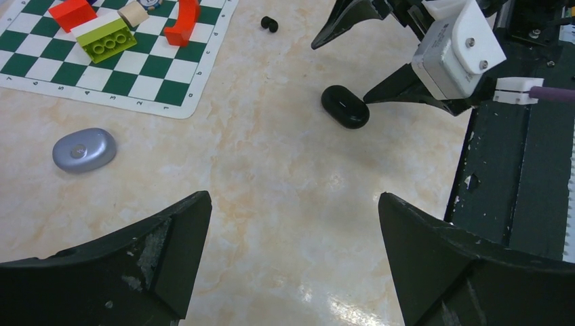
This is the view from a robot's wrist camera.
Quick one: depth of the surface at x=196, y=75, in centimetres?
~39.7 cm

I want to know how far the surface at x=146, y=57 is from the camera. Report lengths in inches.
~16.1 in

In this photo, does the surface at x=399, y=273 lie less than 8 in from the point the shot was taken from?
yep

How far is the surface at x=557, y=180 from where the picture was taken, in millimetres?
~337 mm

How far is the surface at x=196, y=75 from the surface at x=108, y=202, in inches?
~7.7 in

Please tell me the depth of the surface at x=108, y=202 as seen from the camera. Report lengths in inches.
~12.8 in

